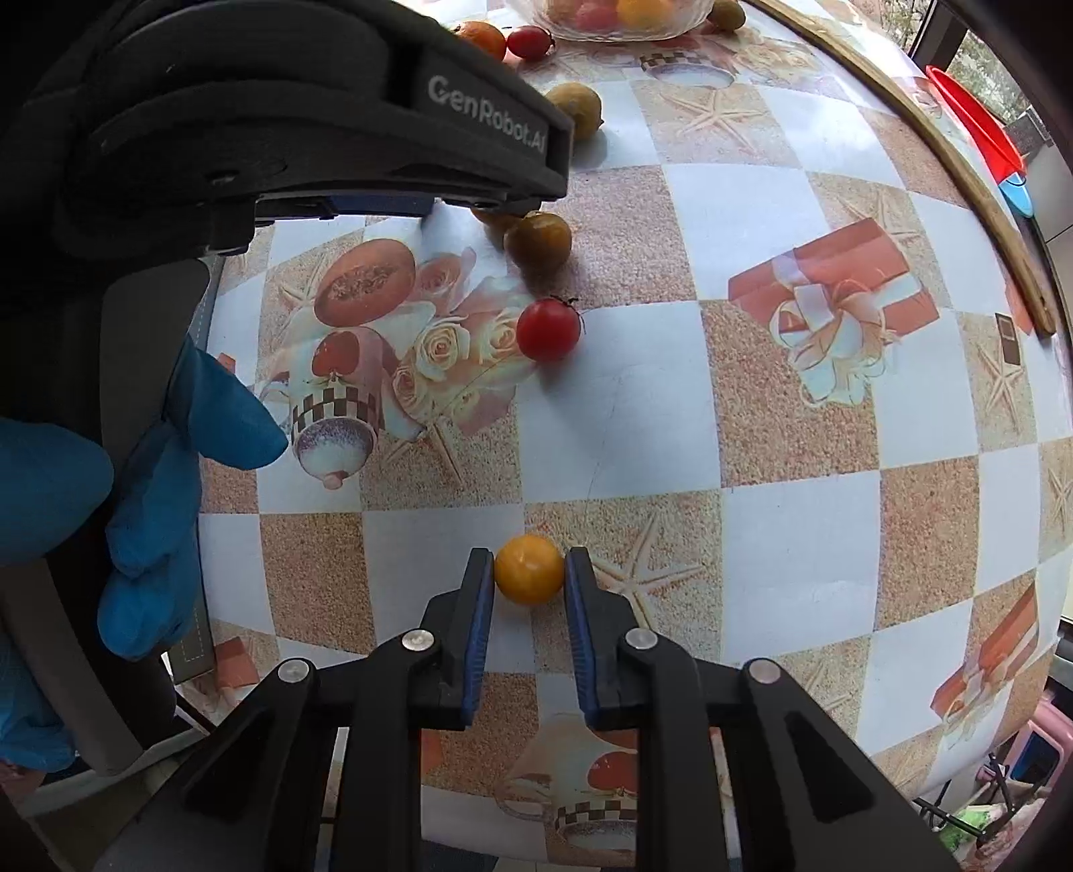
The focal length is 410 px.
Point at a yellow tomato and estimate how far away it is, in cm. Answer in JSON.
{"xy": [530, 567], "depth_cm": 11.3}
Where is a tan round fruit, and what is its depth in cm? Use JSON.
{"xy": [538, 243], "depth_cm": 12.1}
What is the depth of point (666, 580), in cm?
12.4
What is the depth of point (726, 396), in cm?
12.1
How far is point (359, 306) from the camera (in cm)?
15.4
